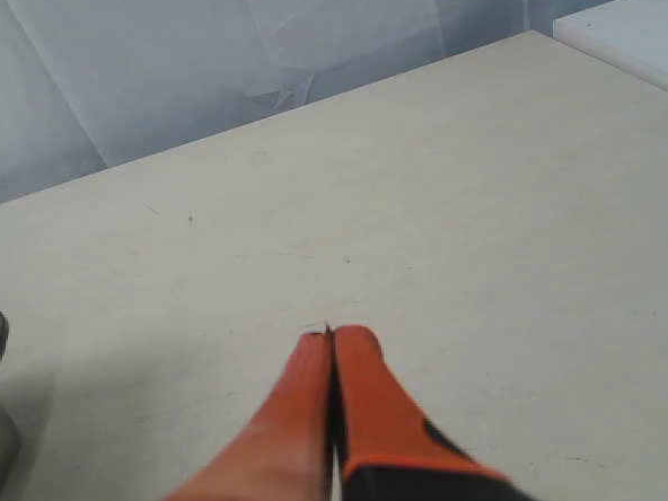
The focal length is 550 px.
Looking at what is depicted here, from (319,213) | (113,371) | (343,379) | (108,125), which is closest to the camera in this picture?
(343,379)

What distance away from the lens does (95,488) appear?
12.72 inches

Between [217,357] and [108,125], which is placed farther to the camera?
[108,125]

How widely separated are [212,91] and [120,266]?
29.6cm

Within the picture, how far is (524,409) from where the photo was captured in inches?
11.63

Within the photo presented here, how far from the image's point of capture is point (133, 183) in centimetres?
61.8

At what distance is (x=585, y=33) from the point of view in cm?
60.6

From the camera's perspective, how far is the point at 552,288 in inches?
13.90

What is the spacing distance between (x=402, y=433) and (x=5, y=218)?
2.205 feet

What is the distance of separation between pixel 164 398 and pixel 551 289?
0.835 feet

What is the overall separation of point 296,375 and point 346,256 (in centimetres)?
33.0

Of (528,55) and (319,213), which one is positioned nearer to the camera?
(319,213)

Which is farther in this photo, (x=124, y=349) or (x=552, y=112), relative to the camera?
(x=552, y=112)

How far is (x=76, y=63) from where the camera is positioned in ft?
2.107

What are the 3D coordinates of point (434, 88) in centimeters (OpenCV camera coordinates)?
(11.3, -18.2, 61.8)

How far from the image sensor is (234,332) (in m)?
0.393

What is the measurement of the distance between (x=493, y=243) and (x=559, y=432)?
150mm

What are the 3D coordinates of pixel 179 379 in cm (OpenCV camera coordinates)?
(-10.1, 8.4, 37.1)

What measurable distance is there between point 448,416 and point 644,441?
0.299 ft

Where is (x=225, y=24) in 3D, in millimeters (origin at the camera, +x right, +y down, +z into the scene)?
(-129, -268, 649)

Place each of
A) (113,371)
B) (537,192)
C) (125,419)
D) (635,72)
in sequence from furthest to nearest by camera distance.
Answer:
(635,72), (537,192), (113,371), (125,419)

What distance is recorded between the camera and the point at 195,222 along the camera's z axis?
1.703 ft

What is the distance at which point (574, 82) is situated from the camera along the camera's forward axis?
21.56 inches
